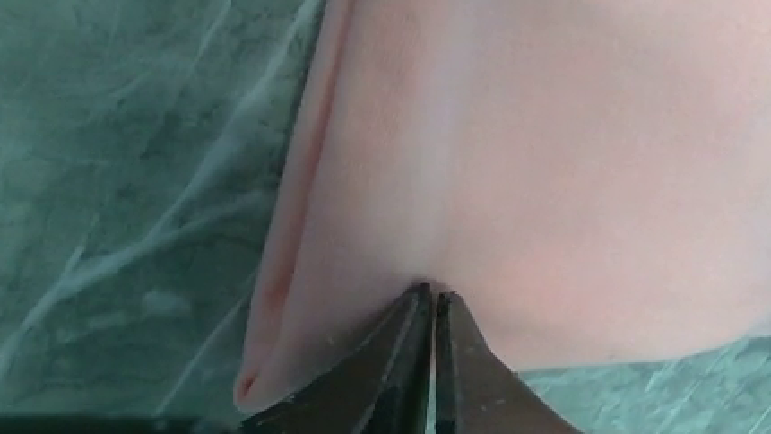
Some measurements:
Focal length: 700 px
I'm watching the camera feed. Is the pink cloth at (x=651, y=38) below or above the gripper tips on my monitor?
above
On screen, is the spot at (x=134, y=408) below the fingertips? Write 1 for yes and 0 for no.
1
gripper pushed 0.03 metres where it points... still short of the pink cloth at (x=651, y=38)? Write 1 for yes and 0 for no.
1
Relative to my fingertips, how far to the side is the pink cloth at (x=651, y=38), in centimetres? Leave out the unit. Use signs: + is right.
4.7
